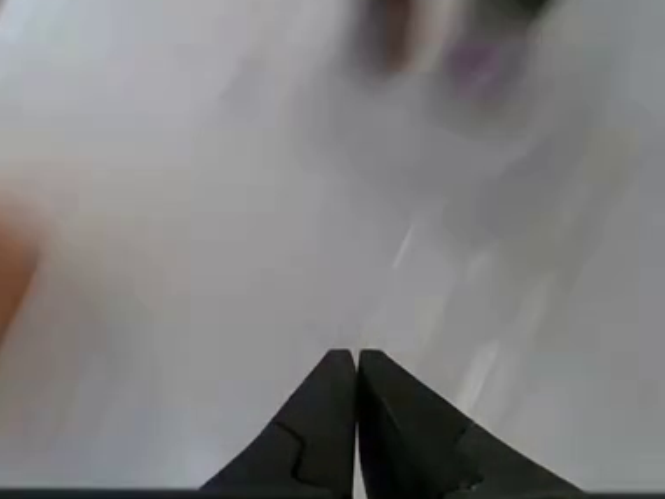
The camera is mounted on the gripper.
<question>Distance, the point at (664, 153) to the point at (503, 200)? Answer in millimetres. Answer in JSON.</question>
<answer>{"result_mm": 105}</answer>
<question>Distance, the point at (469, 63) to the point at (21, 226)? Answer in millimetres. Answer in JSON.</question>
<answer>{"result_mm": 310}</answer>
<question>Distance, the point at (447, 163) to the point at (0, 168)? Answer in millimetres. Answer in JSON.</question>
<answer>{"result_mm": 309}</answer>
